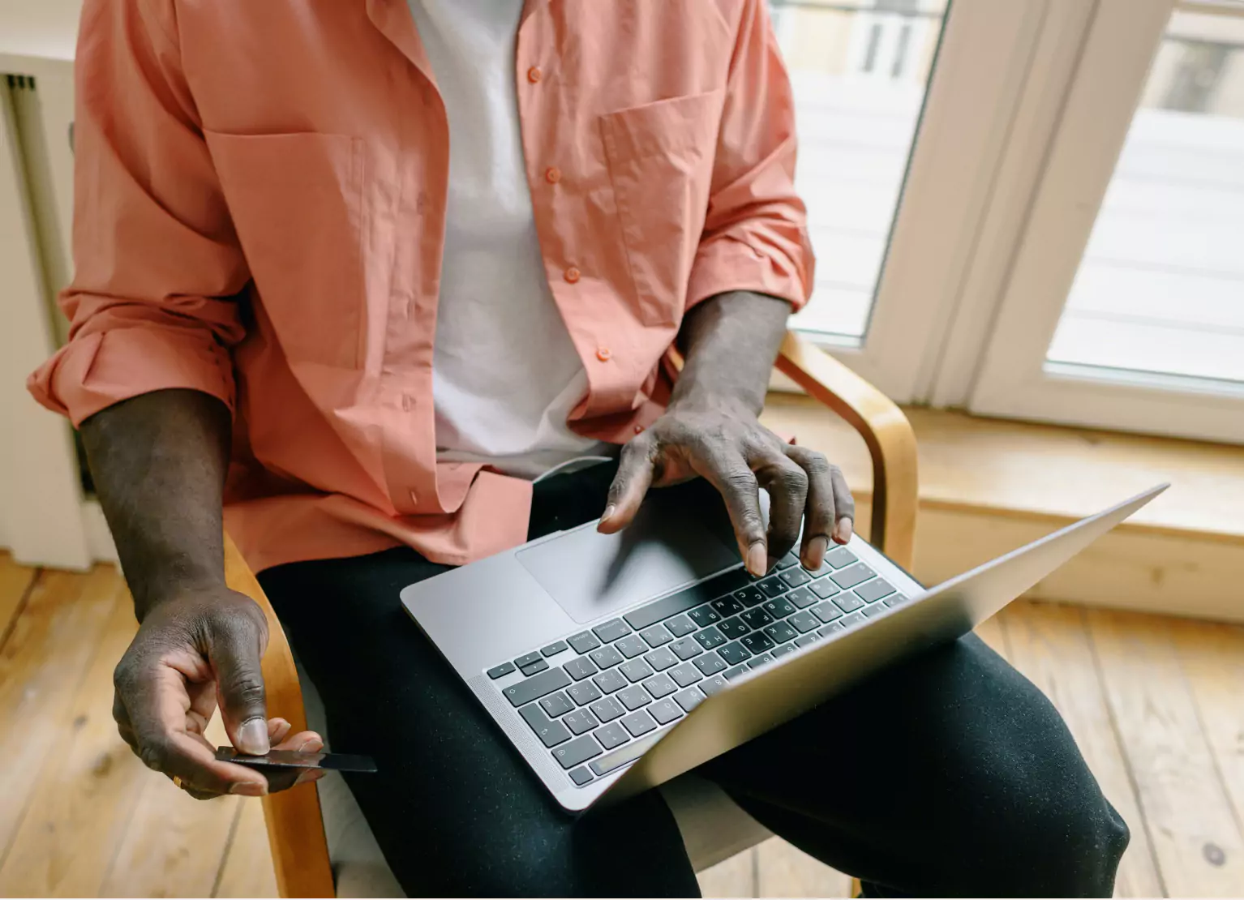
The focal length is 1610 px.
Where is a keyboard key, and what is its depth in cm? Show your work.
Location: (686, 599)
Opposite edges: (601, 638), (747, 573)
Apparent size = √((747 - 601)² + (638 - 573)²) = 160 px
Real size ≈ 8.8 cm
Depth = focal length · real size / apparent size = 1610 · 8.8 / 160 = 88.6 cm
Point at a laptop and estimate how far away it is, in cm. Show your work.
Location: (687, 636)
Opposite edges: (456, 668), (1160, 487)
Apparent size = √((1160 - 456)² + (668 - 487)²) = 727 px
Real size ≈ 38.5 cm
Depth = focal length · real size / apparent size = 1610 · 38.5 / 727 = 85.3 cm
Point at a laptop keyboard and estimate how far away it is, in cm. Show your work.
Location: (678, 655)
Opposite edges: (529, 722), (876, 573)
Apparent size = √((876 - 529)² + (722 - 573)²) = 378 px
Real size ≈ 20.1 cm
Depth = focal length · real size / apparent size = 1610 · 20.1 / 378 = 85.6 cm
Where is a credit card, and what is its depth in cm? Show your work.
Location: (298, 760)
Opposite edges: (216, 756), (375, 764)
Apparent size = √((375 - 216)² + (764 - 756)²) = 159 px
Real size ≈ 7.6 cm
Depth = focal length · real size / apparent size = 1610 · 7.6 / 159 = 77.0 cm
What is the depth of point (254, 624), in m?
0.813
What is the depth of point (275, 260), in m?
0.897
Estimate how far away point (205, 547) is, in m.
0.852
